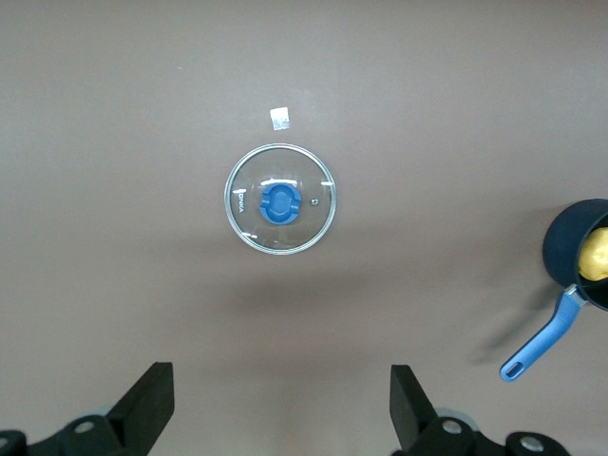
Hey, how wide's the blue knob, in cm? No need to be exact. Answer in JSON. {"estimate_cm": 5}
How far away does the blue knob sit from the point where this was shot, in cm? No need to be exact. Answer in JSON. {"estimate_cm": 53}
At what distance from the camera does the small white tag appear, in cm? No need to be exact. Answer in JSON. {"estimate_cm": 55}
